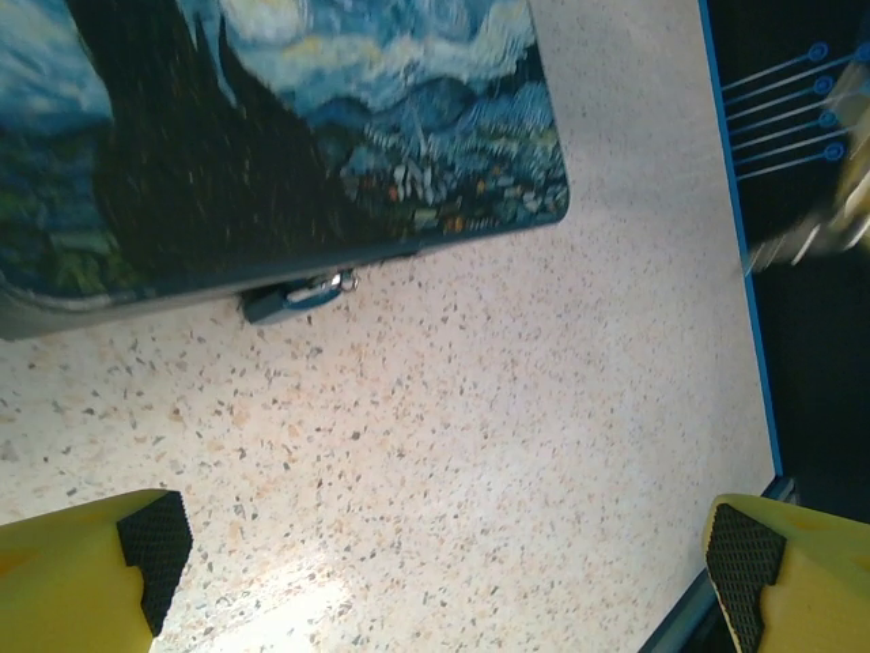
Could you check whether the gripper is right or left of the box seen at (340,123) in this image?
Right
are the fingers sitting to the left of the padlock seen at (302,291)?
No
If the box seen at (340,123) is your reference, is the padlock seen at (302,291) up or down in this image?
Down
